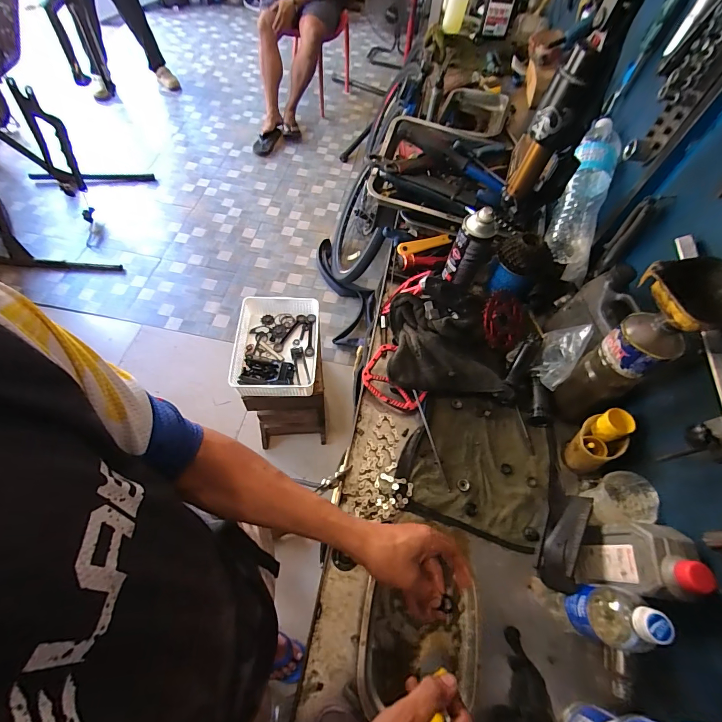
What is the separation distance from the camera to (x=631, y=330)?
485 mm

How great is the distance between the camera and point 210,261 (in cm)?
190.4

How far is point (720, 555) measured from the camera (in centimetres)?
39.4

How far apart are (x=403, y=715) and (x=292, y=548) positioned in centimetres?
103.3

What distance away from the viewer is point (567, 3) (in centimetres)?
122.3

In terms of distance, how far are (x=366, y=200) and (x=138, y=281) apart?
1.210 m

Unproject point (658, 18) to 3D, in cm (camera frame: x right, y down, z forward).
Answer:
(55.2, -63.6, 67.8)

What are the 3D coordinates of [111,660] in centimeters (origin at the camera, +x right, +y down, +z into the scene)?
(-15.0, 18.0, 21.9)

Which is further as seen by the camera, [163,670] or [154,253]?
[154,253]

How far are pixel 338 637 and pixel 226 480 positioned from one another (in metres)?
0.270

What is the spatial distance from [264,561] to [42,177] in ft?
8.187

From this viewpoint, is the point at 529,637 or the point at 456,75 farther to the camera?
the point at 456,75

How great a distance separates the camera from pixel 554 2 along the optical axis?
1314 millimetres

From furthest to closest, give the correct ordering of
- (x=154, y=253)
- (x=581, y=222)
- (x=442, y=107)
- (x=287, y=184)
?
(x=287, y=184), (x=154, y=253), (x=442, y=107), (x=581, y=222)

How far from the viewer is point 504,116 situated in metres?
1.073

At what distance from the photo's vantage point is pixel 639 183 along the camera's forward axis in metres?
0.650

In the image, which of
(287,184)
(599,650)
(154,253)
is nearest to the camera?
(599,650)

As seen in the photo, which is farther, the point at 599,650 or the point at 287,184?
the point at 287,184

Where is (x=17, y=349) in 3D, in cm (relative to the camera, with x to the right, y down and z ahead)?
(-18.7, -0.6, 19.9)

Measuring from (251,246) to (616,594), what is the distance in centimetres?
199.3

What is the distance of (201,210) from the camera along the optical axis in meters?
2.054

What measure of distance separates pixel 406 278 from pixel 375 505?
18.34 inches

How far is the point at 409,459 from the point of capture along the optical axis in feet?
1.954
